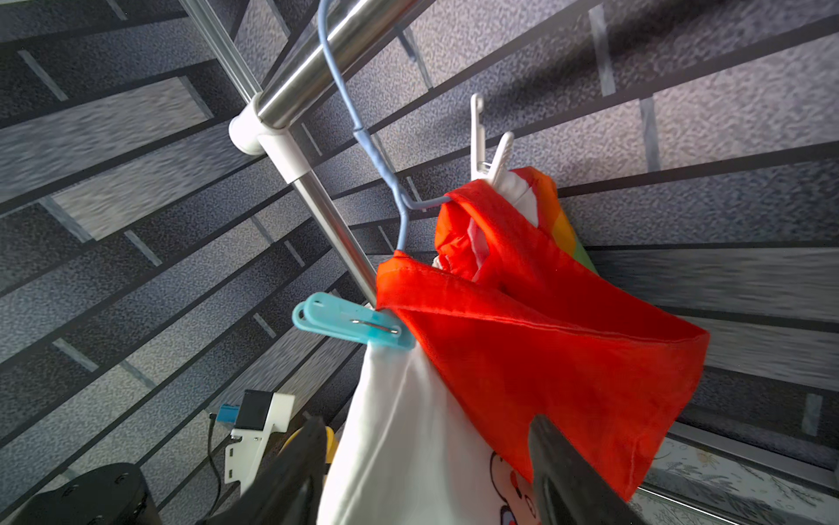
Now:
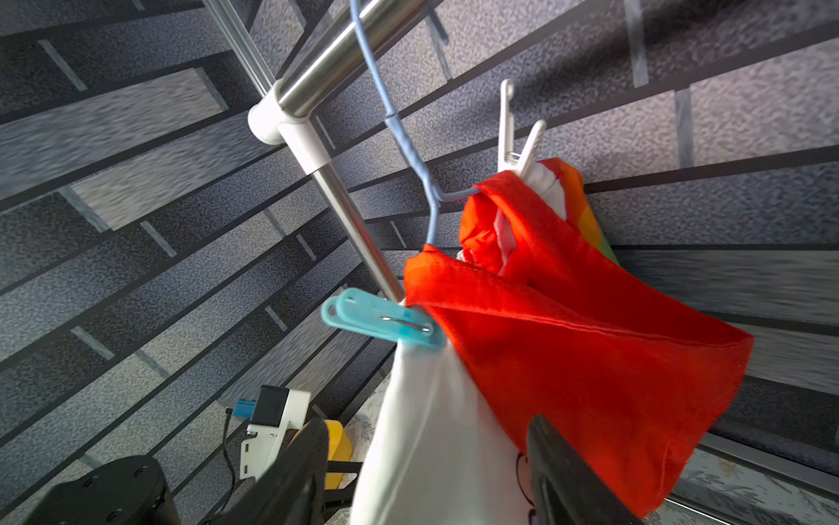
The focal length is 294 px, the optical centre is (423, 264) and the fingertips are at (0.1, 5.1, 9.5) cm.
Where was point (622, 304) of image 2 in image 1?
[589, 302]
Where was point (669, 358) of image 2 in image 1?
[629, 355]
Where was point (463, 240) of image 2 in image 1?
[439, 246]
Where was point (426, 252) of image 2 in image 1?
[395, 258]
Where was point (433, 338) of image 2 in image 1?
[401, 340]
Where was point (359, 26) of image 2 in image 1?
[327, 48]
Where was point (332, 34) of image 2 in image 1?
[305, 52]
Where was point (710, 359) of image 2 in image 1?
[669, 355]
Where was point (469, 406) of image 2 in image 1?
[438, 404]
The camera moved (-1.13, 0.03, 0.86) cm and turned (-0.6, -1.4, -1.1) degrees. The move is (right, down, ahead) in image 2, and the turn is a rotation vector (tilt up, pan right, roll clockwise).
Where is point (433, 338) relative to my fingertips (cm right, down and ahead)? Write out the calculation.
Match in image 1: (401, 340)
Lens distortion: small
Corrected for the turn = (401, 340) rotated by (0.6, 1.4, 1.1) degrees = (407, 336)
Parallax in x = 407 - 433 = -26 px
Pixels from centre = 407 - 423 = -16 px
Depth = (focal length * move right - pixels from centre * move ahead) / parallax = (294 * (-1.13) - (-16) * 0.86) / (-26) = (-332.22 - (-13.76)) / (-26) = -318.46 / (-26) = 12.2 cm
Right of the camera ~ 0.4 cm
Down from the camera ~ 2.9 cm
Offset = (right, down, depth) - fingertips = (0.4, 2.9, 12.2) - (0.1, 5.1, 9.5) = (0.3, -2.2, 2.7) cm
Between the fingers? no
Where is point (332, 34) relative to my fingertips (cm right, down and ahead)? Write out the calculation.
Match in image 1: (305, 52)
Lens distortion: small
Corrected for the turn = (305, 52) rotated by (0.6, 1.4, 1.1) degrees = (316, 47)
Parallax in x = 316 - 332 = -16 px
Pixels from centre = 316 - 423 = -107 px
Depth = (focal length * move right - pixels from centre * move ahead) / parallax = (294 * (-1.13) - (-107) * 0.86) / (-16) = (-332.22 - (-92.02)) / (-16) = -240.2 / (-16) = 15.0 cm
Right of the camera ~ -4.7 cm
Down from the camera ~ -11.0 cm
Offset = (right, down, depth) - fingertips = (-4.7, -11.0, 15.0) - (0.1, 5.1, 9.5) = (-4.8, -16.1, 5.5) cm
Between the fingers? no
